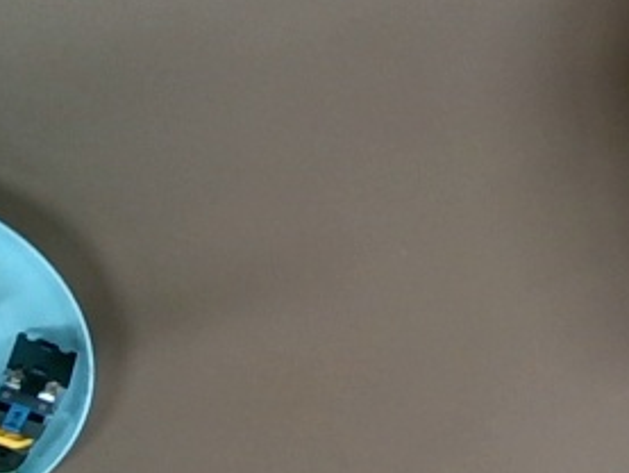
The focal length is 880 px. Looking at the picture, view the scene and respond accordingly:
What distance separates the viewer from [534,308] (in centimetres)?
48.0

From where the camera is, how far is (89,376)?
0.457m

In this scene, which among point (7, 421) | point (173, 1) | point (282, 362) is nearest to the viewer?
point (173, 1)

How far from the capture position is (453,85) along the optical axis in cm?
43.2

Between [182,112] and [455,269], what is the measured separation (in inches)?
6.30

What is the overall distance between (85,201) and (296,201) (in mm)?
98

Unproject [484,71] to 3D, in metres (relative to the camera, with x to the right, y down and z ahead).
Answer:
(0.085, -0.082, 0.430)

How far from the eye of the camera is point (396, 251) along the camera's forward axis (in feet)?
1.514

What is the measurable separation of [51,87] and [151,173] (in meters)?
0.057

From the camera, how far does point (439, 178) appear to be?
0.449m

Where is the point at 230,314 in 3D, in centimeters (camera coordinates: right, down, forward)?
(-4.1, 4.0, 46.7)

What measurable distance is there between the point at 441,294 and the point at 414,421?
0.080 metres

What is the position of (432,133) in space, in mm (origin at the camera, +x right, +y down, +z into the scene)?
(60, -52, 440)

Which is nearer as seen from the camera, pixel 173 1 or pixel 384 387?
pixel 173 1

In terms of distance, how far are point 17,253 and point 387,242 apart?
17.6 cm

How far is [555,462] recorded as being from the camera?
1.702ft

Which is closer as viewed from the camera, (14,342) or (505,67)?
(505,67)

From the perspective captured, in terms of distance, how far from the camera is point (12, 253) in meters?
0.443

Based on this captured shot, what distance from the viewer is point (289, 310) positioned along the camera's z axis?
46.9cm

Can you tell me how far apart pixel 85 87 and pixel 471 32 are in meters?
0.180

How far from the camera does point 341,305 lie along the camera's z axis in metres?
0.470

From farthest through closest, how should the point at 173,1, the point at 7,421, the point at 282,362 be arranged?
the point at 282,362 > the point at 7,421 > the point at 173,1

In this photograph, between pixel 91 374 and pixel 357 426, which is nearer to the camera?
pixel 91 374
